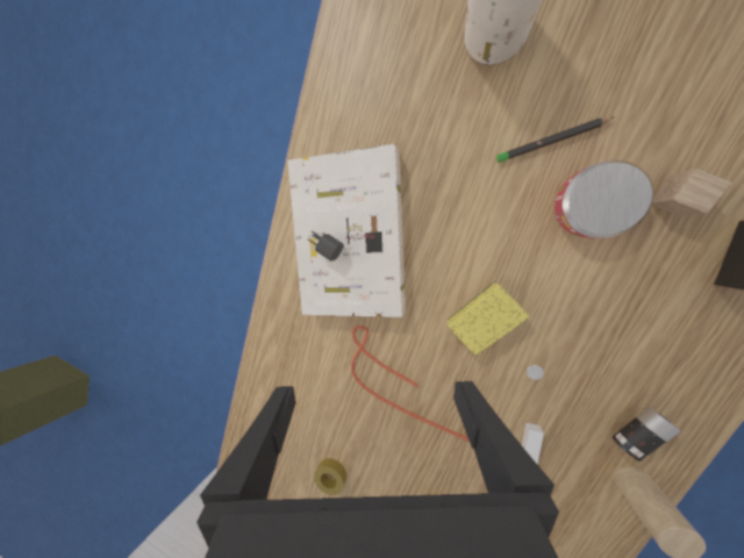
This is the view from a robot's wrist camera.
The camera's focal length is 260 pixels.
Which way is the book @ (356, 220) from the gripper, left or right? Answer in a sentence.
I'd say left.
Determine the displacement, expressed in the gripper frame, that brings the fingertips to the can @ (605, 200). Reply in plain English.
Approximately 261 mm to the right, 74 mm up and 201 mm forward.
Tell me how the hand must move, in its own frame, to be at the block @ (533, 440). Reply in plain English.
229 mm to the right, 248 mm down and 157 mm forward, relative to the hand.
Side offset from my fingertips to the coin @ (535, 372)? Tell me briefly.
Estimate: 231 mm to the right.
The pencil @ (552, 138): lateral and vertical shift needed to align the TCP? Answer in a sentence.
Jog 220 mm to the right and 141 mm up.
